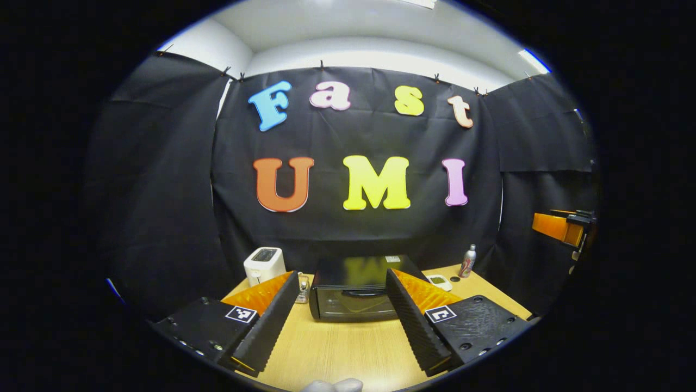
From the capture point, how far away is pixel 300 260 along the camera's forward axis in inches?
31.48

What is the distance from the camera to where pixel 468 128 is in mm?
814

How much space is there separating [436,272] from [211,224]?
3.732ft

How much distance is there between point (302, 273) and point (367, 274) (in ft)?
1.527

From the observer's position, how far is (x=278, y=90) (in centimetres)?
77.8

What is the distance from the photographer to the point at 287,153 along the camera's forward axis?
0.815 m

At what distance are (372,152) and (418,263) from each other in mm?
718

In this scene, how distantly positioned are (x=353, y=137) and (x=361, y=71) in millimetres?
561

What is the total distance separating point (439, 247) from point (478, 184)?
1.614 ft

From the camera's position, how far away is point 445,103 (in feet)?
2.724

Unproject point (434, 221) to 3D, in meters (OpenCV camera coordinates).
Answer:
(0.462, 0.132, 0.824)

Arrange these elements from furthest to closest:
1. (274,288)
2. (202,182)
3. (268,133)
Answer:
(268,133), (202,182), (274,288)

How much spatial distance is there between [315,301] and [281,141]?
2.669 feet

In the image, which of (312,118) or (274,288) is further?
(312,118)

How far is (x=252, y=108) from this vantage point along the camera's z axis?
76.5cm

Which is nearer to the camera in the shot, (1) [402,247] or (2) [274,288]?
(2) [274,288]

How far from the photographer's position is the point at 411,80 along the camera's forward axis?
0.837 metres

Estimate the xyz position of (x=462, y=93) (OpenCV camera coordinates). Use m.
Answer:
(0.812, -0.843, 0.781)

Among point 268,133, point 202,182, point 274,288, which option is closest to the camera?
point 274,288

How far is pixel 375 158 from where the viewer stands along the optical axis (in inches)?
33.55

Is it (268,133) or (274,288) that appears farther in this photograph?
(268,133)

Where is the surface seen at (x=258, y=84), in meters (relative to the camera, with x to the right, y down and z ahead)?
(-0.550, -0.813, 0.746)

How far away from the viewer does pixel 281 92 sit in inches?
30.80
